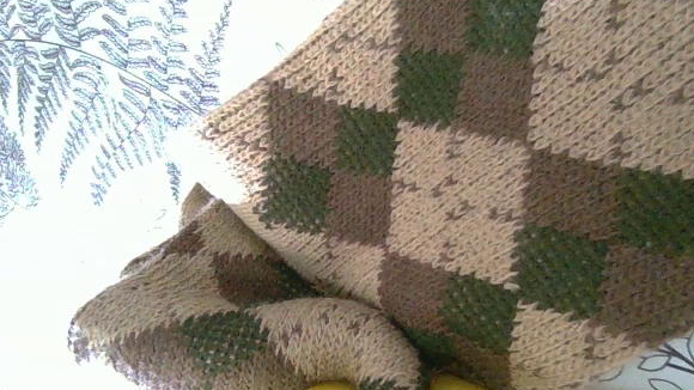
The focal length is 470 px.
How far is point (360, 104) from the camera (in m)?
0.084
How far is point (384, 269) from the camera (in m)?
0.085
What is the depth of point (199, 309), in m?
0.084
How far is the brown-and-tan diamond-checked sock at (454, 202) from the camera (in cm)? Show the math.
Physical span ≈ 7.3 cm
Edge pixels: (337, 11), (569, 388)
Span in the image = sqrt((569 - 337)^2 + (388 - 11)^2) = 443 px
Depth = focal length * physical span / span in the image = 470 * 7.3 / 443 = 7.7 cm
